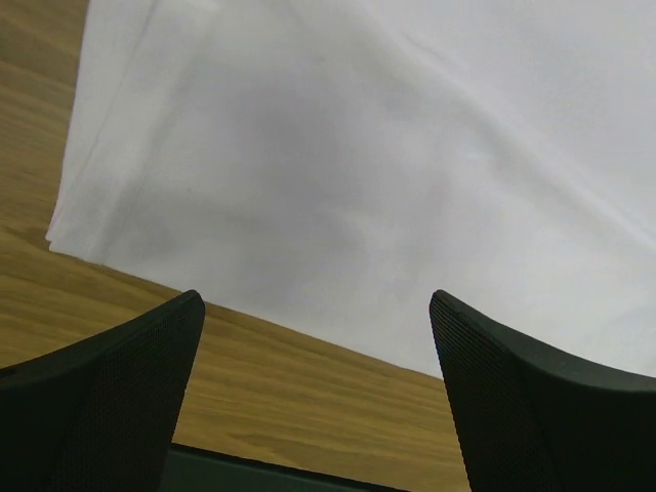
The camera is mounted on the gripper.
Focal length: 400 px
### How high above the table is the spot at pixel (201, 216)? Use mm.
0 mm

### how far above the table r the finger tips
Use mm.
43 mm

